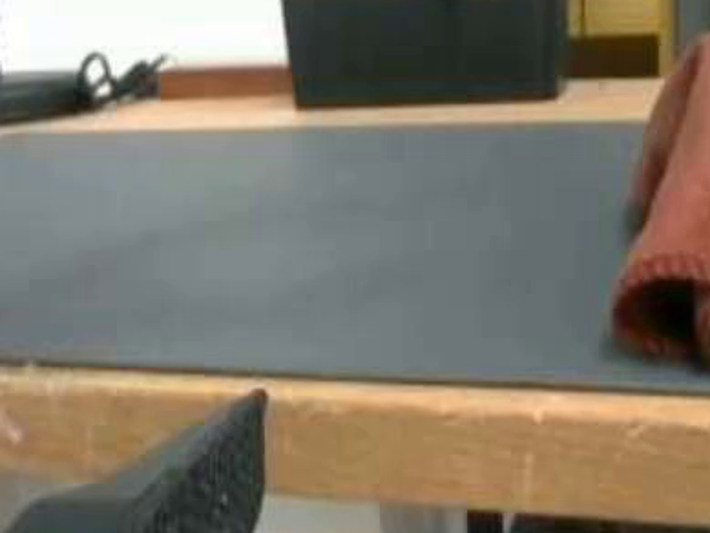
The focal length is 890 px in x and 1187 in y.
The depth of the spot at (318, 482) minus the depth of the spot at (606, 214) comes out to -12.4 cm.
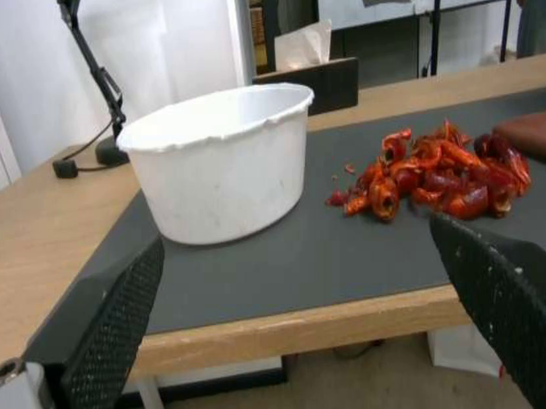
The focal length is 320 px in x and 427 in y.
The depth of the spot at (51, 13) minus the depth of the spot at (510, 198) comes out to 49.6 cm.
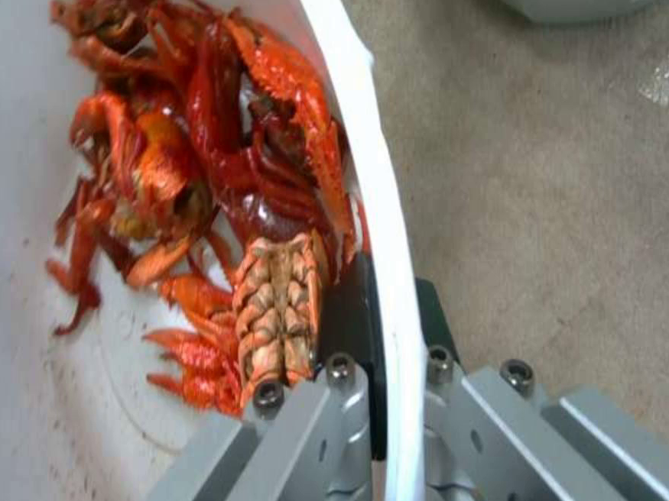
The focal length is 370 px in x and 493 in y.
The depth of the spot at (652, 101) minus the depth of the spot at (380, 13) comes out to -14.8 cm.
